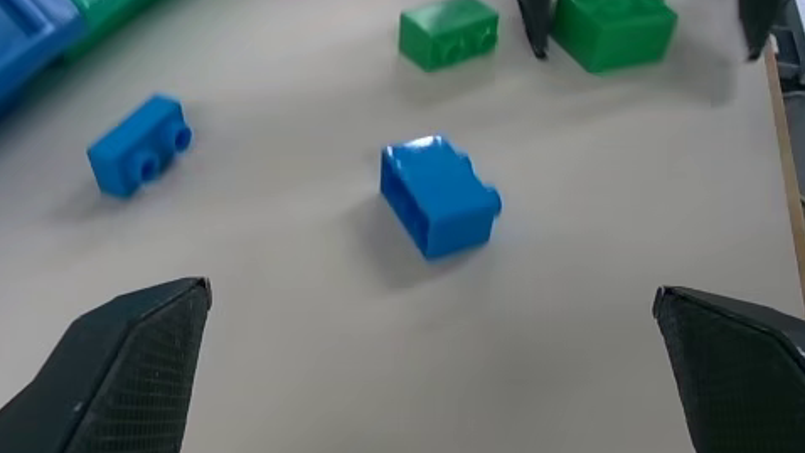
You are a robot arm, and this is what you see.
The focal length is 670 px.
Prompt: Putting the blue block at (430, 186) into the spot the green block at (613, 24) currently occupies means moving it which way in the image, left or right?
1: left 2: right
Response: 2

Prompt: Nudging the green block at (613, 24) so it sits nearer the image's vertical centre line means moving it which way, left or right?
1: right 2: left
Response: 2

